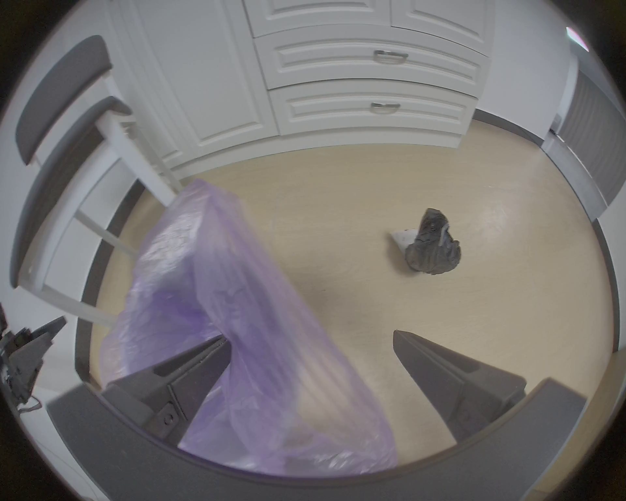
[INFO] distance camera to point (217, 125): 503 mm
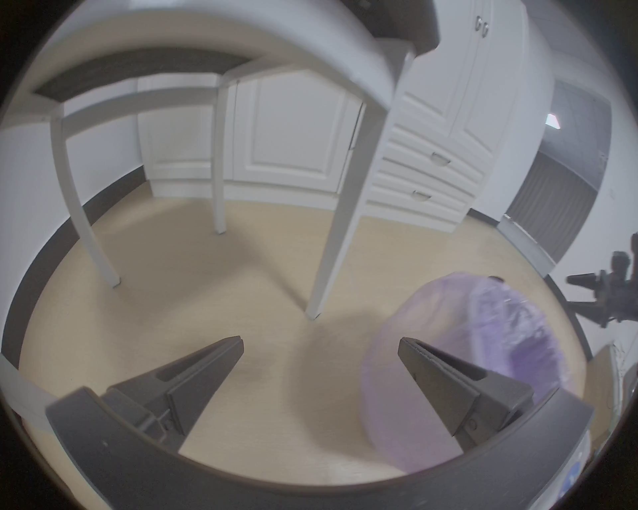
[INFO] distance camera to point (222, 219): 454 mm
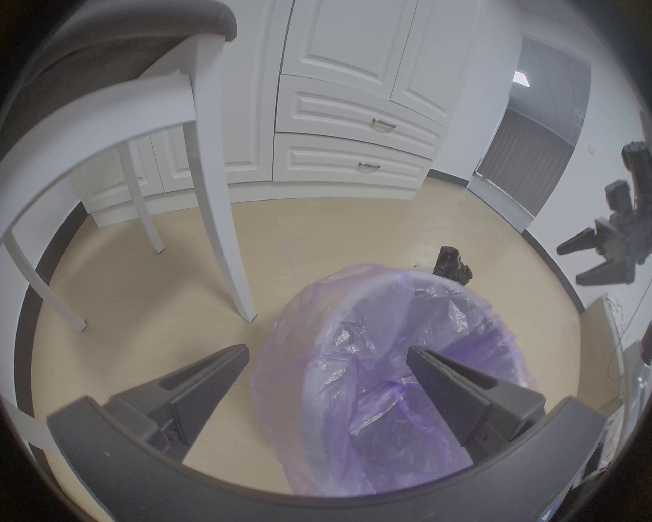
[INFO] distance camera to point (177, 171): 436 mm
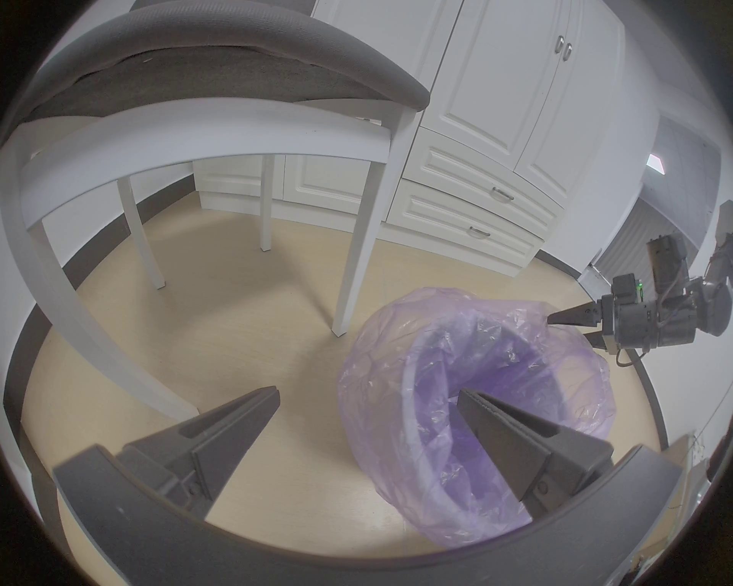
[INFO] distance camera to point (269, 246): 576 mm
